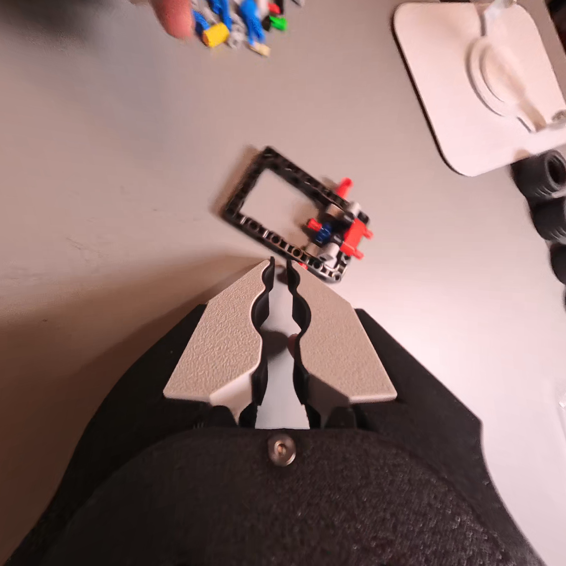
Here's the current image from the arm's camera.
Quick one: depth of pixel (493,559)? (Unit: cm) 3.7 cm
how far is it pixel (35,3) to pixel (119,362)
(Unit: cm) 20.3 cm
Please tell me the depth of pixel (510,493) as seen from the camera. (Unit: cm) 19.8 cm
